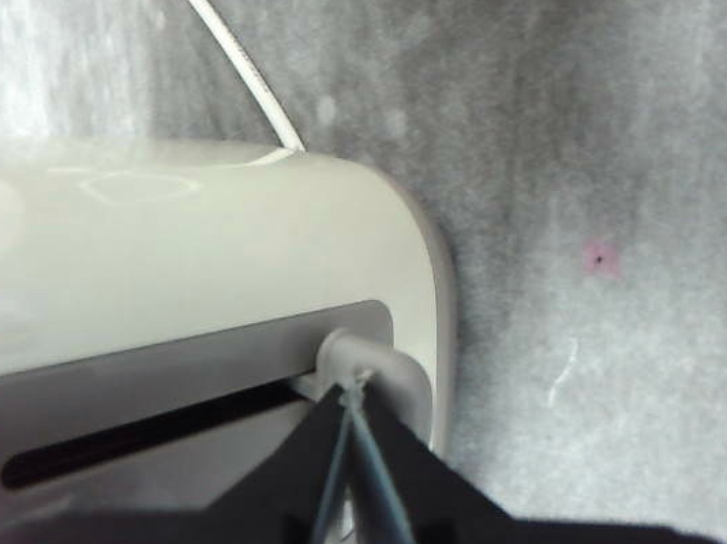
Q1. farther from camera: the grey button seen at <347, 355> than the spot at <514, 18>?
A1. no

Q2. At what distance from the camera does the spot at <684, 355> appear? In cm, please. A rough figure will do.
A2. roughly 16 cm

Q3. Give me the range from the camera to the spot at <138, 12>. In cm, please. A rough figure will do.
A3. roughly 35 cm

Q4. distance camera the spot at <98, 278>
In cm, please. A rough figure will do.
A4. roughly 12 cm

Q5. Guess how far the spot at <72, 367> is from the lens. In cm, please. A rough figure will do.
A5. roughly 11 cm

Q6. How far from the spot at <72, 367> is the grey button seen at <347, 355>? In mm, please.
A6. roughly 58 mm

